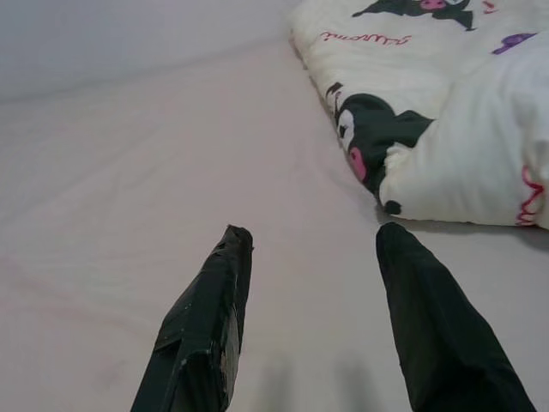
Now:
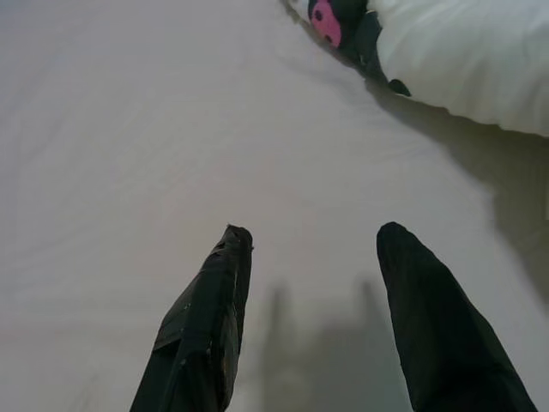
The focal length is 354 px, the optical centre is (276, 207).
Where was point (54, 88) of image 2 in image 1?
[147, 151]
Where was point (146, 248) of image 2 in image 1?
[175, 280]
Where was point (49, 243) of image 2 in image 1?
[110, 259]
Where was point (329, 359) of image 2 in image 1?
[274, 390]
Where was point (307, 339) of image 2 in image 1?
[263, 372]
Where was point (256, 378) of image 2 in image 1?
hidden
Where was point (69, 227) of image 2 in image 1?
[127, 252]
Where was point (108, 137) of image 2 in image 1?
[174, 196]
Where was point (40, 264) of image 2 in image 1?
[99, 272]
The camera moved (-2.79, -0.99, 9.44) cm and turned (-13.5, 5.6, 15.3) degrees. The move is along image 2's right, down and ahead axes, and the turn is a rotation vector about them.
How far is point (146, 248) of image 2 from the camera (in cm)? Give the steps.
Match in image 1: (175, 280)
Lens distortion: small
Corrected for the turn = (175, 280) rotated by (13.5, -5.6, -15.3) degrees = (152, 226)
Shift in y = 226 - 248 = -22 px
Pixels from centre = 226 - 207 = 19 px
Depth = (focal length · move down - pixels from centre · move ahead) / shift = (354 · (-0.99) - 19 · 9.44) / (-22) = (-350.46 - 179.36) / (-22) = -529.82 / (-22) = 24.1 cm
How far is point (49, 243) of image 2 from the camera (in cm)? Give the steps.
Match in image 1: (110, 259)
Lens distortion: small
Corrected for the turn = (110, 259) rotated by (13.5, -5.6, -15.3) degrees = (80, 224)
Shift in x = 80 - 49 = 31 px
Pixels from centre = 80 - 276 = -196 px
Depth = (focal length · move right - pixels from centre · move ahead) / shift = (354 · (-2.79) - (-196) · 9.44) / 31 = (-987.66 - (-1850.24)) / 31 = 862.58 / 31 = 27.8 cm
